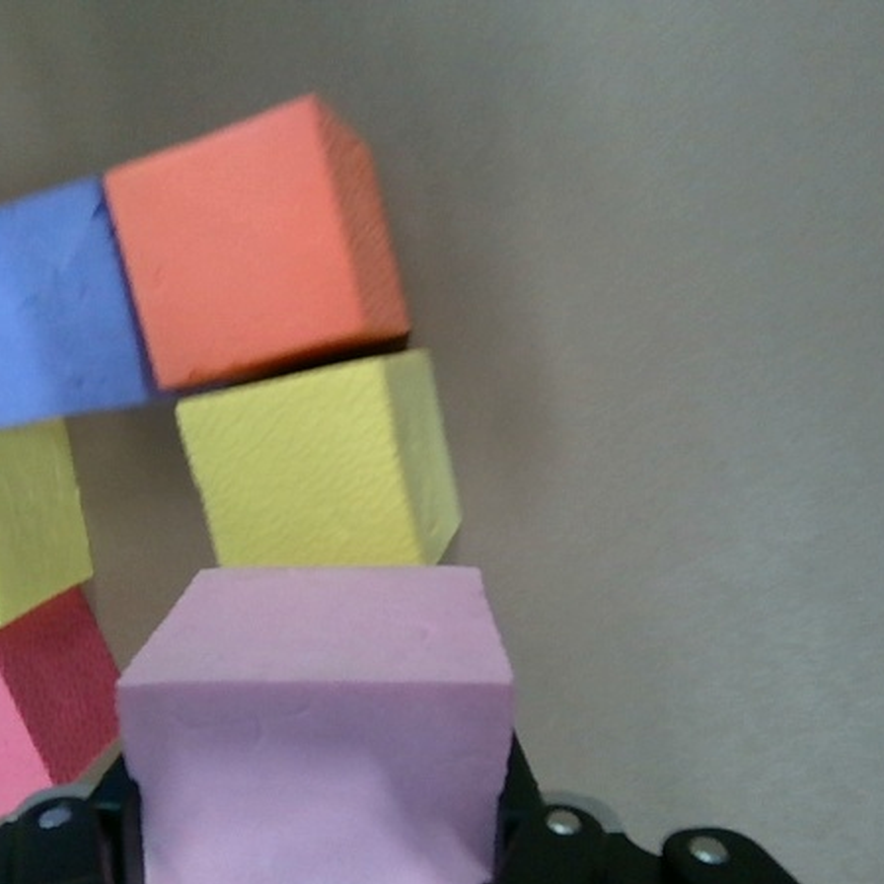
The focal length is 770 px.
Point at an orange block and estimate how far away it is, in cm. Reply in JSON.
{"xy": [251, 239], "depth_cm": 19.7}
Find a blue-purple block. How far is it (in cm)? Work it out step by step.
Location: (42, 300)
Edges: (11, 201), (66, 415)
Apparent span = √((66 - 11)² + (415 - 201)²) = 221 px
Actual span ≈ 6.2 cm
Depth = focal length × actual span / apparent span = 770 × 6.2 / 221 = 21.6 cm
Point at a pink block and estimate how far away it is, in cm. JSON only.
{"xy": [316, 760], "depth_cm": 12.5}
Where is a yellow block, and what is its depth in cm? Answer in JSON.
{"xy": [320, 456], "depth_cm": 20.1}
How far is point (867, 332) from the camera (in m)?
0.217
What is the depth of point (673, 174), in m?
0.223
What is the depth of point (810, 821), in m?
0.248
